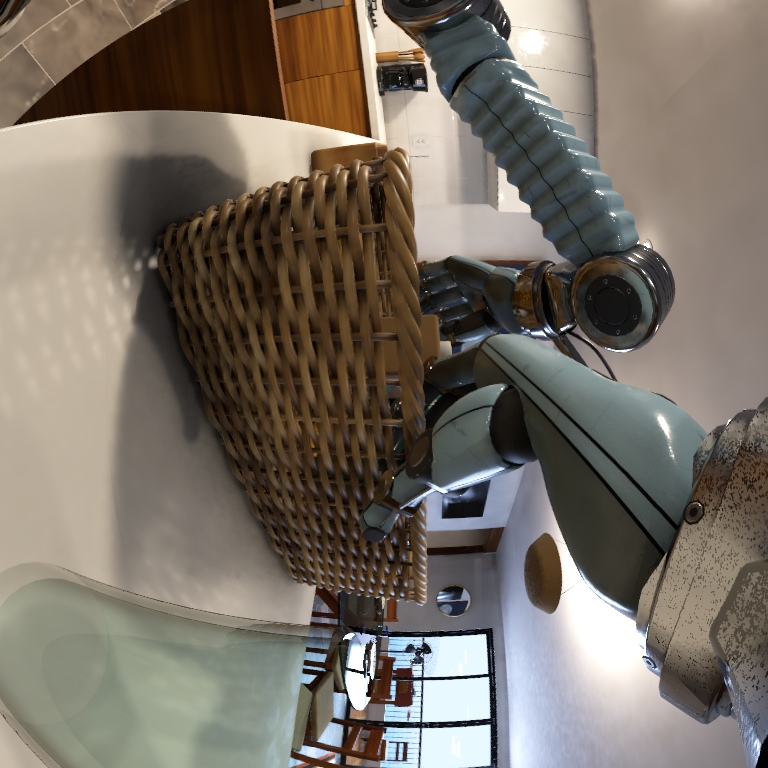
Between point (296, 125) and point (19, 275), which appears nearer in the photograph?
point (19, 275)

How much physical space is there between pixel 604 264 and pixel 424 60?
2.302 m

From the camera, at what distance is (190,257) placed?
5.61 inches

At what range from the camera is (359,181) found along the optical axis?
12.0 cm

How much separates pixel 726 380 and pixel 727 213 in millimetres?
620

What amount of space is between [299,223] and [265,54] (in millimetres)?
486

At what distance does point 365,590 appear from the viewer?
0.916ft

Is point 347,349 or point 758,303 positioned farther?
point 758,303

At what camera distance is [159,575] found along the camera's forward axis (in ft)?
0.438

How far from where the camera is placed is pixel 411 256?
0.411 ft

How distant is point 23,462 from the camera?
0.238 ft

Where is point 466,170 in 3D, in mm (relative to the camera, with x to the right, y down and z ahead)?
(551, -1425, 2031)

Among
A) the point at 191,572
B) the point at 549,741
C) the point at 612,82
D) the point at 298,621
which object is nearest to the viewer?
the point at 191,572

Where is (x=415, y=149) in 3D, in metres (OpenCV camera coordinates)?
(0.206, -1.537, 1.970)

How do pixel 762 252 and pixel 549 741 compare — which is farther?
pixel 549 741

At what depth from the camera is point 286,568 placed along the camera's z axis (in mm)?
284

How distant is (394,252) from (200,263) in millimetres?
90

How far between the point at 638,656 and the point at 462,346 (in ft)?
8.434

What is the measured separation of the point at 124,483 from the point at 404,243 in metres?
0.155

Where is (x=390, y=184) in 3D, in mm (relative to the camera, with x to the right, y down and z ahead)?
(2, -73, 116)

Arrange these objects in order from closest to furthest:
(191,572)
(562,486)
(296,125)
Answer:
(562,486)
(191,572)
(296,125)

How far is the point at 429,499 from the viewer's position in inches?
168.72

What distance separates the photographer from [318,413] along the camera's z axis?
180 mm
